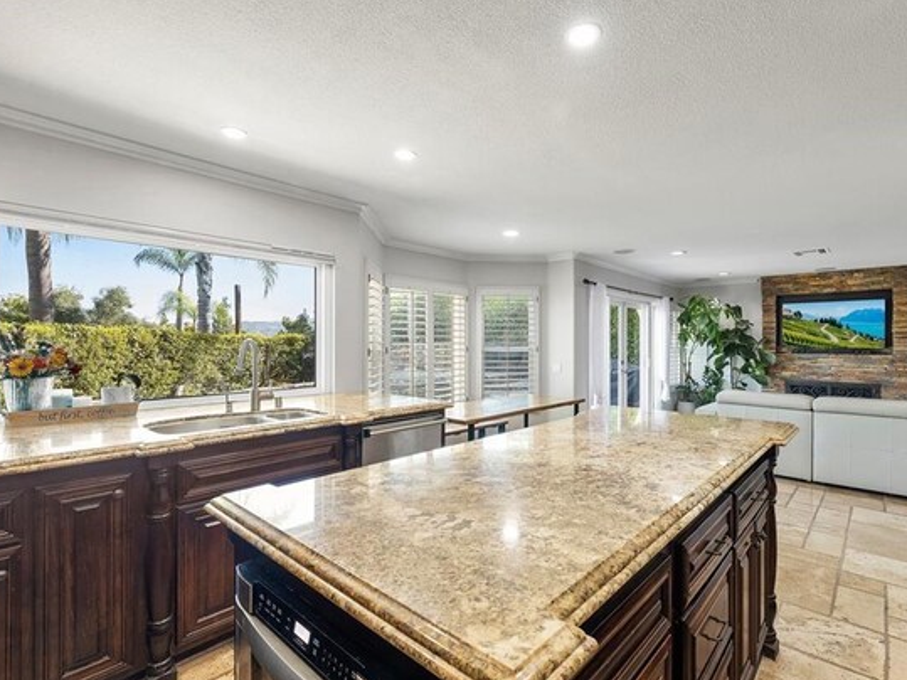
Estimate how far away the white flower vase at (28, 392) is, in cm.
214.3
